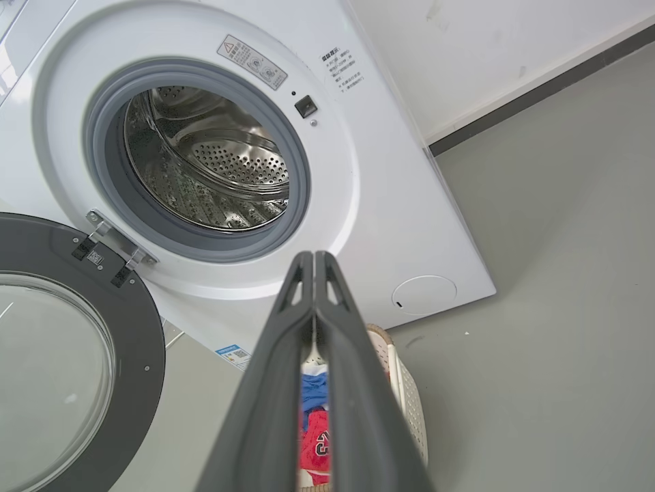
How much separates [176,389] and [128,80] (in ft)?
3.108

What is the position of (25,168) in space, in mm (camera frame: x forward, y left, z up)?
(475, 459, 118)

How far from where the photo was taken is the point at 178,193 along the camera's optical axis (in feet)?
2.662

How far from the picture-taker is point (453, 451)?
0.516m

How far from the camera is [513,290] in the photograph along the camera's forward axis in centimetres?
63.5

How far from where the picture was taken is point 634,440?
41.1cm

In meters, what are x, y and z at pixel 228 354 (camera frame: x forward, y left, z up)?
(0.785, 0.237, -0.257)

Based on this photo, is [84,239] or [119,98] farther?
[84,239]

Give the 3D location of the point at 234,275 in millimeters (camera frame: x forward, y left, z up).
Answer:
(631, 178, -56)

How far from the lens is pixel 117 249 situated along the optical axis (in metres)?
0.568

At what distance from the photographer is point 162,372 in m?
0.581

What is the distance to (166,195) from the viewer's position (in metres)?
0.779

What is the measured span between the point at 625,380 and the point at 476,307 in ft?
0.780

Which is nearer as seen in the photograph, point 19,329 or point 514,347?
point 19,329

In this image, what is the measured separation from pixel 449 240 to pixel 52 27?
0.587m

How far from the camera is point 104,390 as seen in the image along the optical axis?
0.510 metres

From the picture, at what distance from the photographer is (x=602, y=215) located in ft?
2.069

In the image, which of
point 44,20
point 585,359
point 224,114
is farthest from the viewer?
point 224,114

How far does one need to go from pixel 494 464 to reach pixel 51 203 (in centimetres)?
77.9

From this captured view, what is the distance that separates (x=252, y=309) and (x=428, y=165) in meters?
0.425

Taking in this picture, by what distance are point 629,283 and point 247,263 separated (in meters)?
0.617

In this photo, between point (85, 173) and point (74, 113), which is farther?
point (85, 173)

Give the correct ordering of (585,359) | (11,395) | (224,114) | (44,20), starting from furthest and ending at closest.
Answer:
(224,114)
(585,359)
(11,395)
(44,20)
